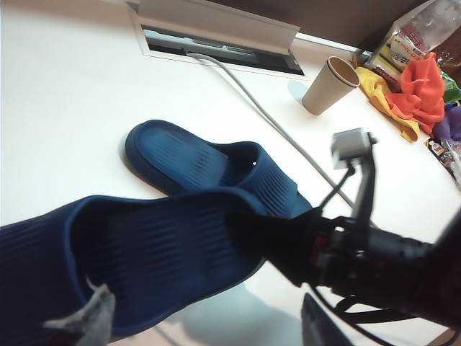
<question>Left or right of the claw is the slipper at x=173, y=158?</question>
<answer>left</answer>
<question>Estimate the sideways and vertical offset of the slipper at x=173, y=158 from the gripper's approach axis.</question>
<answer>7.4 cm to the left / 10.6 cm down</answer>
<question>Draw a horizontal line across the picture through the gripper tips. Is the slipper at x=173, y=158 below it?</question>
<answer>no</answer>
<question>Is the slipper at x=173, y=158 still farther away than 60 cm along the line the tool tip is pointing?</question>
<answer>no</answer>
